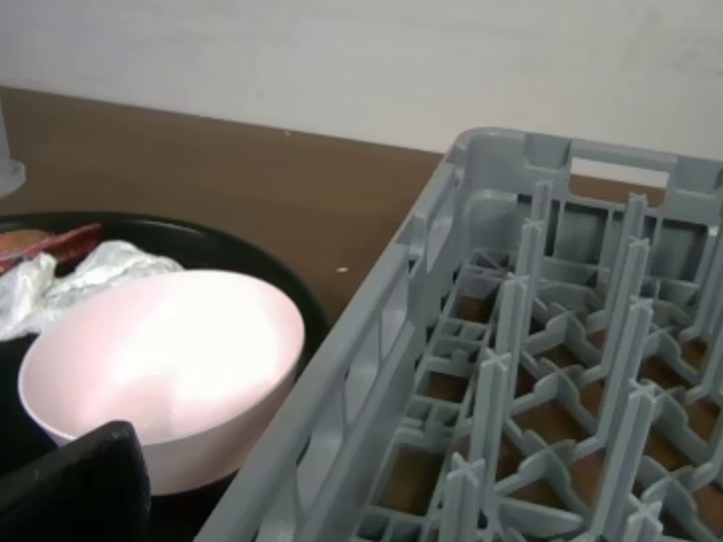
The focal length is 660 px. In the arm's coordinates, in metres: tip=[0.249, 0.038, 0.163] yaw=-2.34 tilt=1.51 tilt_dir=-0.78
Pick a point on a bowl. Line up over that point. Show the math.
Bowl: at (168, 355)
Going straight down, the gripper lands: below the image
Offset right in the image ~ -0.139 m
Offset up in the image ~ 0.201 m
Image right, in the arm's axes = (cos(yaw), sin(yaw)) = (cos(-2.34), sin(-2.34)) = (-0.696, -0.718)
Image up, in the arm's axes = (-sin(yaw), cos(yaw)) = (0.718, -0.696)
Move = offset right * image right + offset up * image up = -0.139 * (-0.696, -0.718) + 0.201 * (0.718, -0.696) = (0.241, -0.040) m
Goal = tip + move = (0.249, 0.038) + (0.241, -0.040) = (0.490, -0.002) m
Distance to move = sqrt(0.241**2 + (-0.040)**2) = 0.244 m
Lined up already (within 0.02 m)? 0.244 >= 0.02, so no
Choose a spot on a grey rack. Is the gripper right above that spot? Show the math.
Grey rack: at (585, 351)
Going straight down, the gripper lands: below the image
Offset right in the image ~ 0.085 m
Offset up in the image ~ 0.224 m
Image right, in the arm's axes = (cos(yaw), sin(yaw)) = (cos(-2.34), sin(-2.34)) = (-0.696, -0.718)
Image up, in the arm's axes = (-sin(yaw), cos(yaw)) = (0.718, -0.696)
Move = offset right * image right + offset up * image up = 0.085 * (-0.696, -0.718) + 0.224 * (0.718, -0.696) = (0.102, -0.217) m
Goal = tip + move = (0.249, 0.038) + (0.102, -0.217) = (0.351, -0.179) m
Distance to move = sqrt(0.102**2 + (-0.217)**2) = 0.240 m
Lined up (within 0.02 m)? 0.240 >= 0.02, so no
